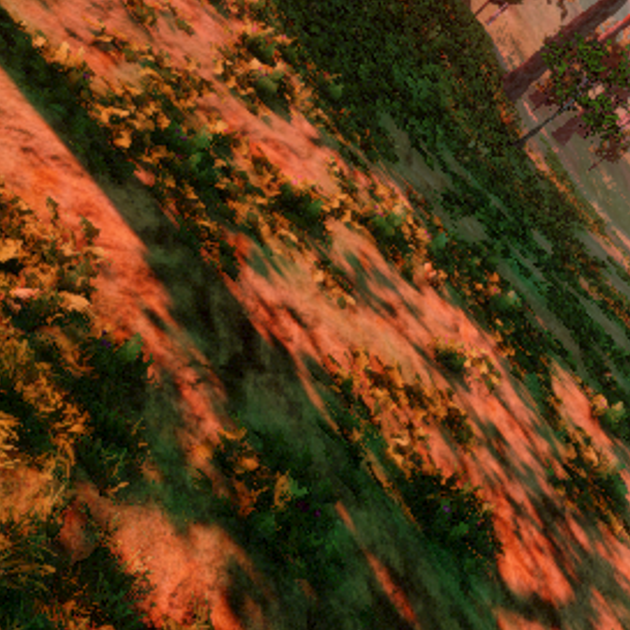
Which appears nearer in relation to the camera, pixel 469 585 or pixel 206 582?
pixel 206 582

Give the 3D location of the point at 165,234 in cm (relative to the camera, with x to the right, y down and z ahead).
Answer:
(-134, -76, 666)

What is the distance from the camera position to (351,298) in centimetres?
902

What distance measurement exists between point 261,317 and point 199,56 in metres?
5.29

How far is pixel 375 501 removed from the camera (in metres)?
6.49

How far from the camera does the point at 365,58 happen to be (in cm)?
1746

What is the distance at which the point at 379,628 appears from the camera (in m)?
5.38

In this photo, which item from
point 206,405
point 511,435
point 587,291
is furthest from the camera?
point 587,291

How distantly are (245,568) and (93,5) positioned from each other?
7.25m

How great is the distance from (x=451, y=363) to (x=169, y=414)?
18.4ft

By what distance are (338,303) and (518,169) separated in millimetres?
19887

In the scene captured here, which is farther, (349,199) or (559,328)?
(559,328)

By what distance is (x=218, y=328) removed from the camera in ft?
20.6

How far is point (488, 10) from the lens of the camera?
56.3 m

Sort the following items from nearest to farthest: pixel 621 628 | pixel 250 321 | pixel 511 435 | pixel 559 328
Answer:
1. pixel 250 321
2. pixel 621 628
3. pixel 511 435
4. pixel 559 328

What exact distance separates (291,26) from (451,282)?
655 centimetres

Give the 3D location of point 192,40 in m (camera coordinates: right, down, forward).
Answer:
(-1.85, -4.16, 10.63)

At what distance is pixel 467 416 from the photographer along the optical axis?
30.2 ft

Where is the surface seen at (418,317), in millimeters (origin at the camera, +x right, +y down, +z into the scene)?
(1449, -37, 10351)

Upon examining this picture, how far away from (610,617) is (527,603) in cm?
180

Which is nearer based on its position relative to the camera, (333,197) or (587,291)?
(333,197)

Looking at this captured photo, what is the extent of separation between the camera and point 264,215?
8669 mm

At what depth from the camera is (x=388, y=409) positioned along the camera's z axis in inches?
312
